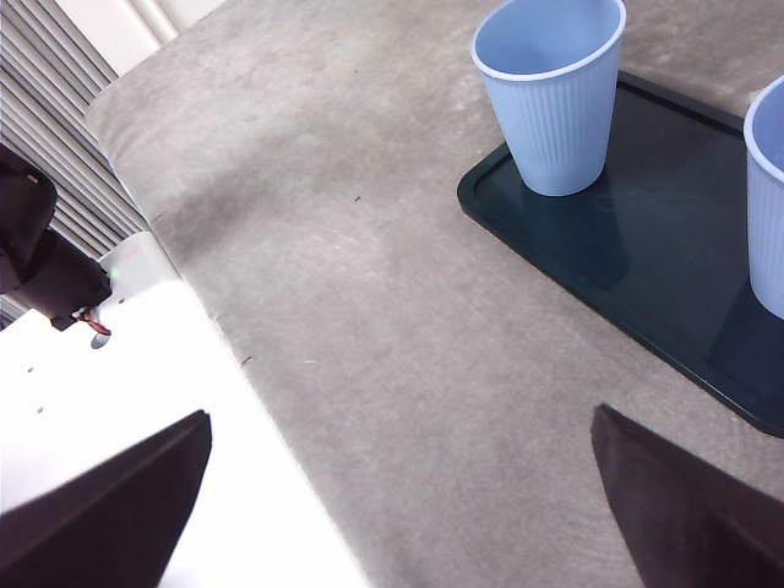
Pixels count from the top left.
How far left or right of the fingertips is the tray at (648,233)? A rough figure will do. 151mm right
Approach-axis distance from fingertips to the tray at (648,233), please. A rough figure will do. approx. 225mm
